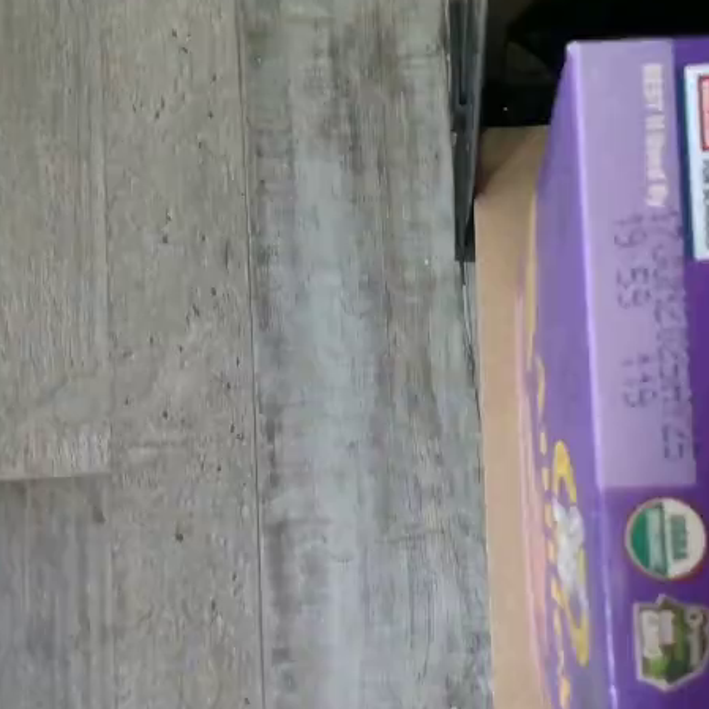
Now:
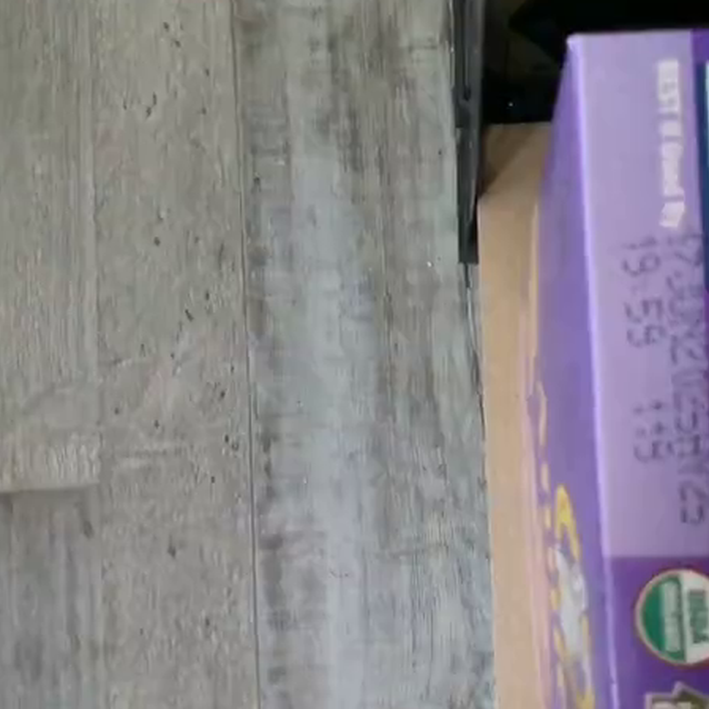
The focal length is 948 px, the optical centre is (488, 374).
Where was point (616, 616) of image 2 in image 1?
[608, 538]
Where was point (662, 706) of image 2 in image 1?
[647, 614]
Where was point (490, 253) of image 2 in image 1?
[486, 249]
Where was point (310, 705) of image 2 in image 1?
[312, 684]
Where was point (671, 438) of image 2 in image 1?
[656, 386]
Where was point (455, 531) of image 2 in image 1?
[451, 517]
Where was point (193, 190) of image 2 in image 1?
[200, 190]
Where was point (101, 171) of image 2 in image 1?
[112, 172]
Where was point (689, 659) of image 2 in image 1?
[670, 573]
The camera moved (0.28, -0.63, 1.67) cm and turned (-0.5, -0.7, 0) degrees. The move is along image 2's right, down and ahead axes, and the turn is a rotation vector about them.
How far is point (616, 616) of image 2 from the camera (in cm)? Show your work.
In image 1: (608, 538)
Lens distortion: small
With the camera's turn undone = (608, 538) rotated by (0.5, 0.7, 0) degrees = (620, 530)
Disparity in y = 530 − 616 = -86 px
Pixels from centre = 530 − 374 = 156 px
Depth = (focal length × move down − pixels from centre × move ahead) ÷ disparity = (948 × (-0.63) − 156 × 1.67) ÷ (-86) = (-597.24 − 260.52) ÷ (-86) = -857.76 ÷ (-86) = 10.0 cm
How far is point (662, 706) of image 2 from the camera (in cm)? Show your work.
In image 1: (647, 614)
Lens distortion: small
With the camera's turn undone = (647, 614) rotated by (0.5, 0.7, 0) degrees = (659, 606)
Disparity in y = 606 − 706 = -100 px
Pixels from centre = 606 − 374 = 232 px
Depth = (focal length × move down − pixels from centre × move ahead) ÷ disparity = (948 × (-0.63) − 232 × 1.67) ÷ (-100) = (-597.24 − 387.44) ÷ (-100) = -984.68 ÷ (-100) = 9.8 cm
